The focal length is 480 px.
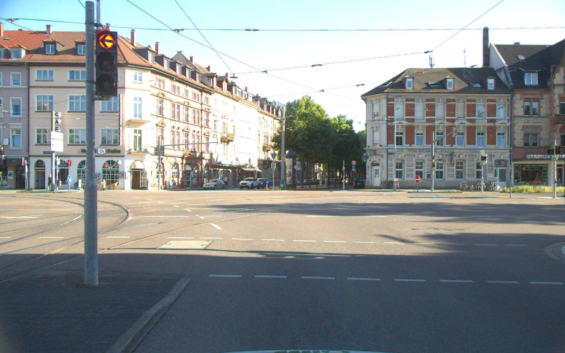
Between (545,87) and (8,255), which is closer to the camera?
(8,255)

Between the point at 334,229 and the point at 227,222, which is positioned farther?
the point at 227,222

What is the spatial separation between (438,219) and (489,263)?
762 centimetres

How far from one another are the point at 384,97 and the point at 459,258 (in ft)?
167

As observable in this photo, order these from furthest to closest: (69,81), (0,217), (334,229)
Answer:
1. (69,81)
2. (0,217)
3. (334,229)

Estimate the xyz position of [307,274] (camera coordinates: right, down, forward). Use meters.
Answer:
(0.31, 1.48, 7.28)

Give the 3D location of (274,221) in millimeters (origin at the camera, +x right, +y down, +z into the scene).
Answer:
(-393, 1406, 14719)

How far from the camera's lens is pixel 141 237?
10.7 m

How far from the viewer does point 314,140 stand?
68.5 metres

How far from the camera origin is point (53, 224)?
44.3 feet

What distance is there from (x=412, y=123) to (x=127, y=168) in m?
34.8

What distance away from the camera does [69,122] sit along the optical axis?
57026 mm

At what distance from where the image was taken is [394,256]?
891cm

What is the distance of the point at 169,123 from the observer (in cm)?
6361

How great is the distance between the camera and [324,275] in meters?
7.25

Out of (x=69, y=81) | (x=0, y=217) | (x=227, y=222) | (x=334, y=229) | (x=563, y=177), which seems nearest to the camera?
(x=334, y=229)

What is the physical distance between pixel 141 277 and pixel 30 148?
2284 inches

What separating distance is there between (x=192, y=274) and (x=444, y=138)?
182ft

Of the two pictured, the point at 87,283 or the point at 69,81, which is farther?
the point at 69,81

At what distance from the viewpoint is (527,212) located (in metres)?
18.8

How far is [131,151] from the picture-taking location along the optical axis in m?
57.3

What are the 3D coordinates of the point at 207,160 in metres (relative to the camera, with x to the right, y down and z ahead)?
(-12.48, -1.98, 74.74)

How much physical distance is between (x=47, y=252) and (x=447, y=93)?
55273 millimetres
